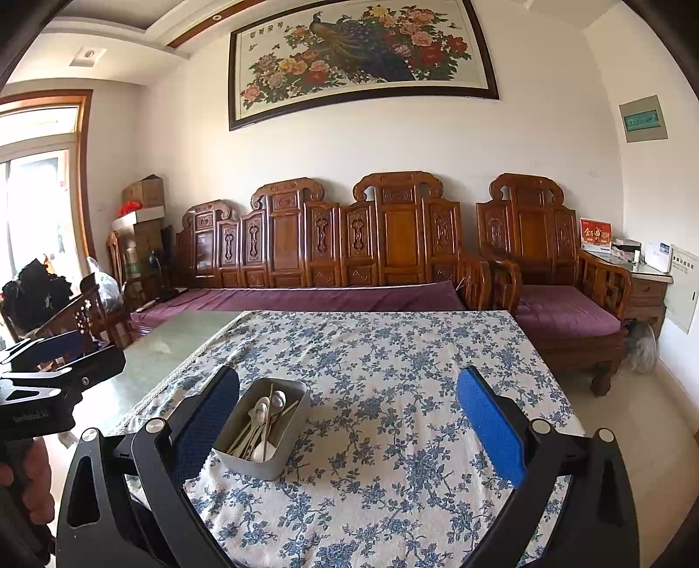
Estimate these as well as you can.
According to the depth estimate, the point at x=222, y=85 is 1.44 meters from the camera.
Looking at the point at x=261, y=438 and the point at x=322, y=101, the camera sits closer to the point at x=261, y=438.
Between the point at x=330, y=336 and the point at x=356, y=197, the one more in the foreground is the point at x=330, y=336.
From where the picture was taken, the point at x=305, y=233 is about 1.61 meters away.
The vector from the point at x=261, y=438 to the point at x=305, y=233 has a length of 1.36 meters.
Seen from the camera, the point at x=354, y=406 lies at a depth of 0.51 meters.
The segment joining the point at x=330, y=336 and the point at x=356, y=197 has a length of 1.01 meters.
